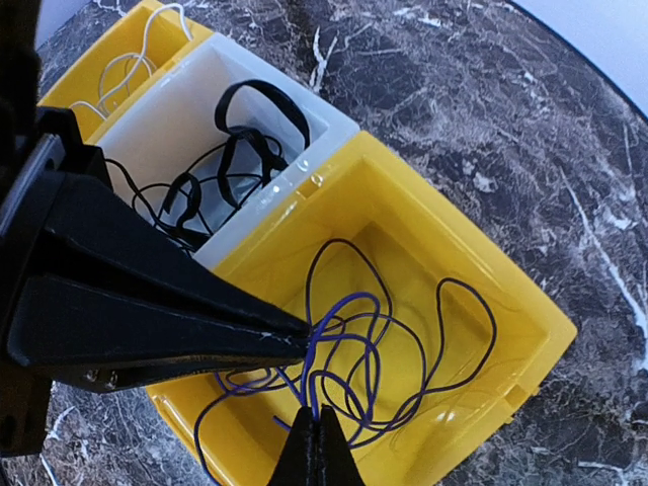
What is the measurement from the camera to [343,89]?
241mm

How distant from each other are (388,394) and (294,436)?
119mm

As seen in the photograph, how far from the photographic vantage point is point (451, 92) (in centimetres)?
22.3

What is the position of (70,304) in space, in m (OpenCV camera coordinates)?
(-0.054, 0.013, 0.062)

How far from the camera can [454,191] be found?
0.204m

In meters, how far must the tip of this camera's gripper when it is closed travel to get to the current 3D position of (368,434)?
0.100

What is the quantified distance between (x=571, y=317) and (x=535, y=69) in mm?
191

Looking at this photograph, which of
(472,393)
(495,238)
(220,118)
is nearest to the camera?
(472,393)

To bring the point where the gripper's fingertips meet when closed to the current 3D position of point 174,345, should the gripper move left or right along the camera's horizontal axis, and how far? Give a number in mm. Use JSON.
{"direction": "left", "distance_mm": 33}

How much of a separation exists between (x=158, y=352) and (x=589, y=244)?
0.784ft

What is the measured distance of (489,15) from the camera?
0.779 feet

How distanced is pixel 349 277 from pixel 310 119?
0.306 feet

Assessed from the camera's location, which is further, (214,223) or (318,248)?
(214,223)

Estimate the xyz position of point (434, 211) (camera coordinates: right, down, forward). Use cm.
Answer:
(4.5, -1.2, 12.4)

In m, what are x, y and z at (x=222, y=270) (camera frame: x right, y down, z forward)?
(-0.037, 0.011, 0.136)

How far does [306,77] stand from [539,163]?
7.25 inches

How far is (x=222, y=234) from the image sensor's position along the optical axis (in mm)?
140

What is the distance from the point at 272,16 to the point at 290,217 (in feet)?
0.841

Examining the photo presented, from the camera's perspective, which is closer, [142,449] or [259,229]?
[259,229]

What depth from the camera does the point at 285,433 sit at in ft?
0.604

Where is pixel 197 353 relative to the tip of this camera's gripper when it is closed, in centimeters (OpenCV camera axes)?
(-2.9, -2.5, -1.6)

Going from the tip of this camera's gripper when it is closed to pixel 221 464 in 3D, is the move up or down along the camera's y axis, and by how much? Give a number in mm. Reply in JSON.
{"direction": "down", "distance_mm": 58}

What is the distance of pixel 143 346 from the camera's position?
6.9cm

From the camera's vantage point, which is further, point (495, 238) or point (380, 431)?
point (495, 238)

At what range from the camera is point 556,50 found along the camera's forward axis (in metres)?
0.216

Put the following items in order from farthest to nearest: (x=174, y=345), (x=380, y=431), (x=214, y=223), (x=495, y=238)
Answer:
(x=214, y=223)
(x=495, y=238)
(x=380, y=431)
(x=174, y=345)

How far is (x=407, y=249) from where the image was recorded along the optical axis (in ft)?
0.625
